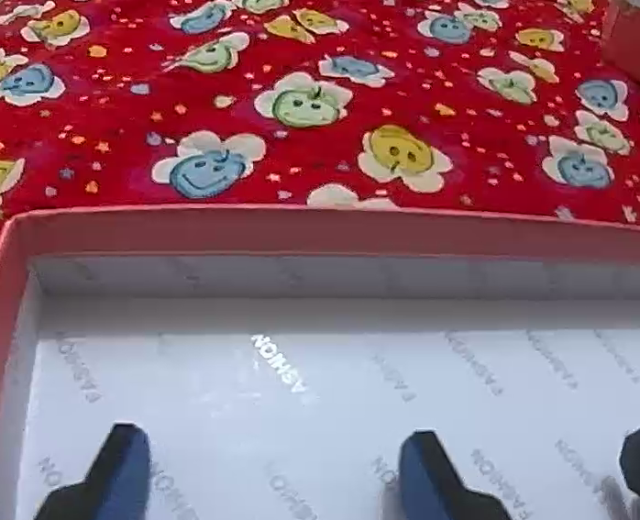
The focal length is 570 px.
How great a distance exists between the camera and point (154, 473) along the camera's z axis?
0.393 feet

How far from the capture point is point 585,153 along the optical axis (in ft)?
0.80

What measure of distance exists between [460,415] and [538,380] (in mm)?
29

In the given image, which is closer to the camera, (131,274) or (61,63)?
(131,274)

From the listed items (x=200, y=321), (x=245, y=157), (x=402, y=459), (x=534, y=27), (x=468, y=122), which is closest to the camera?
(x=402, y=459)

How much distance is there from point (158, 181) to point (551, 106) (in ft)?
0.69

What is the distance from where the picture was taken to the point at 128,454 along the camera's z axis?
99 millimetres

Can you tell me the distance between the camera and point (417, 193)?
0.646 ft

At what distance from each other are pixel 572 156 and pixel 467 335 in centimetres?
13.2

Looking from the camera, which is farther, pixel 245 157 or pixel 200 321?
pixel 245 157

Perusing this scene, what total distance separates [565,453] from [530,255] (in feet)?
0.18

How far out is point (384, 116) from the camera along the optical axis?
0.23 meters

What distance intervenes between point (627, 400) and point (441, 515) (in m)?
0.10

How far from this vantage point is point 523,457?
5.39 inches

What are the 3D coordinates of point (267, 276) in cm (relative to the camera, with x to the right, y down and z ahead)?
(-1.4, 0.4, 14.4)

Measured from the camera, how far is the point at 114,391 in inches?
5.11

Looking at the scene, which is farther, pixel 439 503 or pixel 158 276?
pixel 158 276

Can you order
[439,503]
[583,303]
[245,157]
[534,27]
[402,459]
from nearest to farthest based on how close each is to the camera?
[439,503] → [402,459] → [583,303] → [245,157] → [534,27]

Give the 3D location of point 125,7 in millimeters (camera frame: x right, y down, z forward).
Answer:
(-113, -153, 297)

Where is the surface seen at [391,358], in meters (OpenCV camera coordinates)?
(0.019, 0.026, 0.148)

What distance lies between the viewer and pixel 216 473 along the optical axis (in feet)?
0.40

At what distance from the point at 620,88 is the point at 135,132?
283 mm

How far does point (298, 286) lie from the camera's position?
147 millimetres
